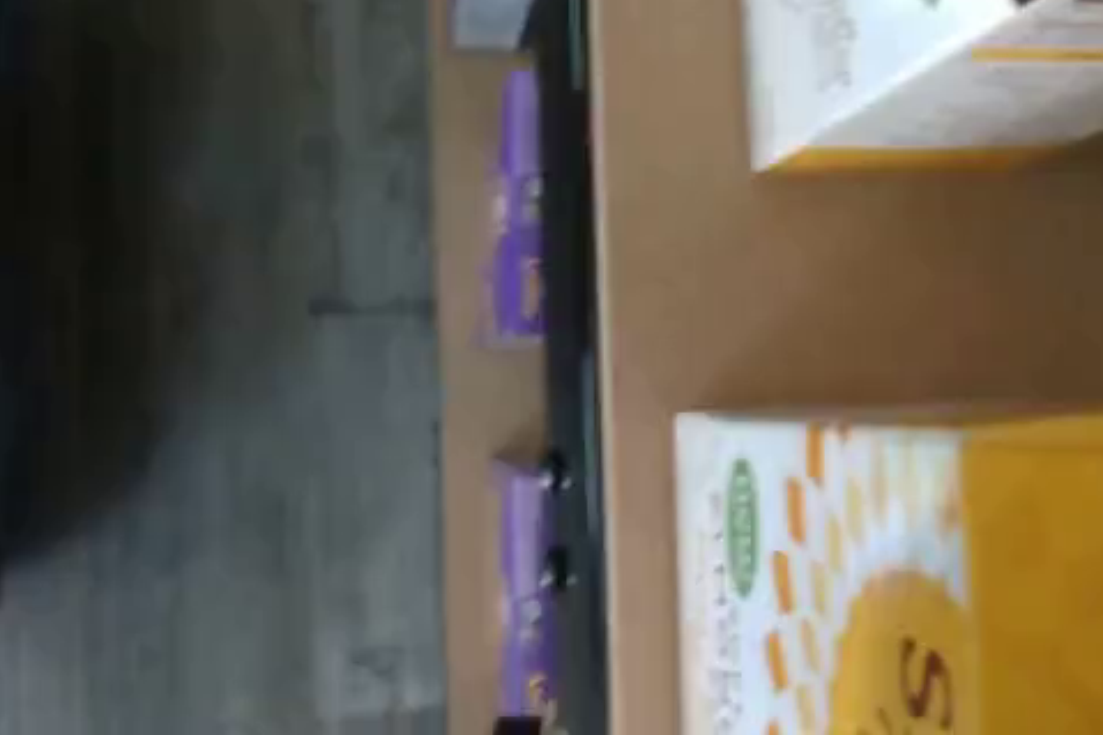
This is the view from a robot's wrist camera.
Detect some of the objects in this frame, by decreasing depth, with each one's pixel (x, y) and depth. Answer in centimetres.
purple box: [514, 275]; 73.1 cm
purple box: [528, 646]; 69.5 cm

